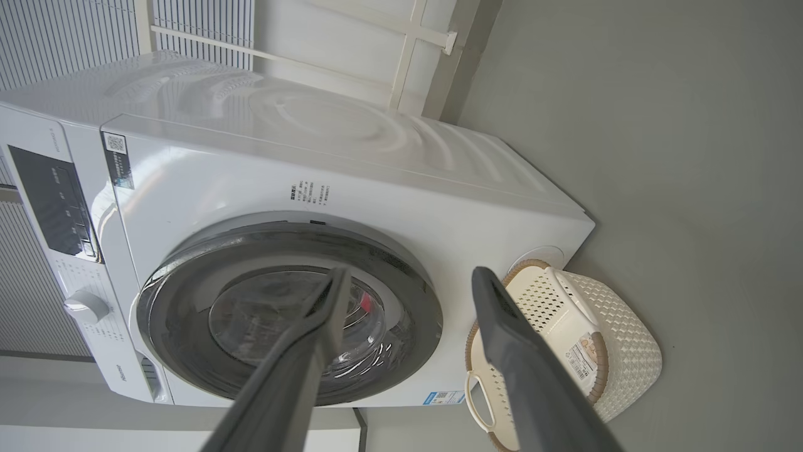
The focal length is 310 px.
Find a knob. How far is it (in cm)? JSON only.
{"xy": [85, 308], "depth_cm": 46.9}
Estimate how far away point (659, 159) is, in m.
0.46
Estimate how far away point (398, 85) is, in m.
1.28
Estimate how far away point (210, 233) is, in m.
0.41
